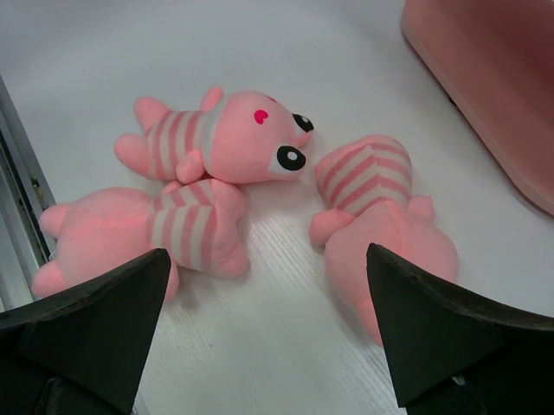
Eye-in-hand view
Is the spot at pixel (235,121) nearer to the point the photo was taken from than the spot at pixel (9,280)?
yes
how far away is the spot at pixel (379,392) from the camera in this shot
I need it in centimetres.
about 29.9 cm
So how far away from us is the spot at pixel (468,118) in this picture (centimetres)?
about 38.2 cm
From the camera, how far is the spot at pixel (223,137) (centimetres)?
about 31.9 cm
Give me the range from the camera to the spot at pixel (431,380). I need it in centimetres.
about 8.6 cm
Let me know the depth of the spot at pixel (83,402). I need it in centimetres.
about 8.4 cm
